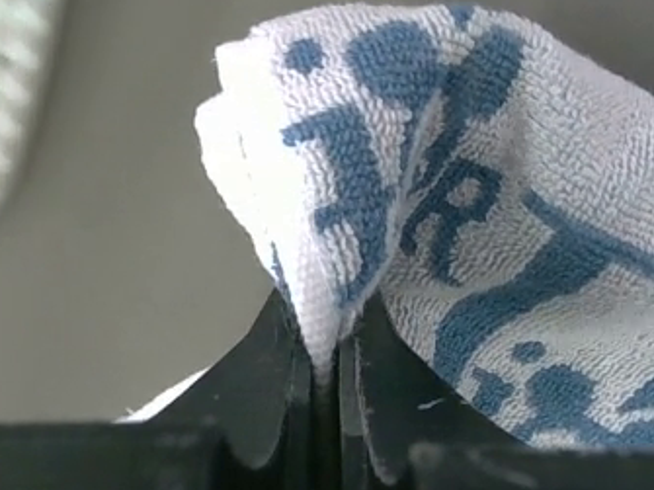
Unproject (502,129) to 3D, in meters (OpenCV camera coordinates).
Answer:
(0.030, -0.020, 0.131)

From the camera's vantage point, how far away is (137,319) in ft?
0.792

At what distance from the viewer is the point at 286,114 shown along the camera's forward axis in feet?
0.364

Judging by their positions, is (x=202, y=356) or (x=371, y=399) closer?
(x=371, y=399)

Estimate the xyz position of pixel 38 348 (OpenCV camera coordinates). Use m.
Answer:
(-0.099, 0.035, 0.262)

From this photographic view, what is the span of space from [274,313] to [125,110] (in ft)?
0.456

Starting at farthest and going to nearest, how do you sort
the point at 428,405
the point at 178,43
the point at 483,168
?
the point at 178,43, the point at 483,168, the point at 428,405

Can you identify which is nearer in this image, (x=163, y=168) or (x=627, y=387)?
(x=627, y=387)

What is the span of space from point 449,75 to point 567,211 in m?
0.035

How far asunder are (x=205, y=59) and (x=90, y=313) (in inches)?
3.62

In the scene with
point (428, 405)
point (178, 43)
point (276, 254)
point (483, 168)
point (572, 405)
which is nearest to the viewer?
point (428, 405)

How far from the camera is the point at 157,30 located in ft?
0.750

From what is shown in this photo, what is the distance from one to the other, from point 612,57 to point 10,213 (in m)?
0.200

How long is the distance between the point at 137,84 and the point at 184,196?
0.039 metres

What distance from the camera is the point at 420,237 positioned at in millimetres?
146

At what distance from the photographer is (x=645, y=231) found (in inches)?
5.38

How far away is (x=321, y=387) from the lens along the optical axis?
98 millimetres

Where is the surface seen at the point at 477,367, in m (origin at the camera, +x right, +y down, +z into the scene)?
(0.031, 0.025, 0.157)

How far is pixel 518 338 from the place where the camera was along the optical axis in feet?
0.509

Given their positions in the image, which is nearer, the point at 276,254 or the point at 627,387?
the point at 276,254

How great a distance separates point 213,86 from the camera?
0.726 feet

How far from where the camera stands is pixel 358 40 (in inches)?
4.50

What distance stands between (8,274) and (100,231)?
0.150 ft
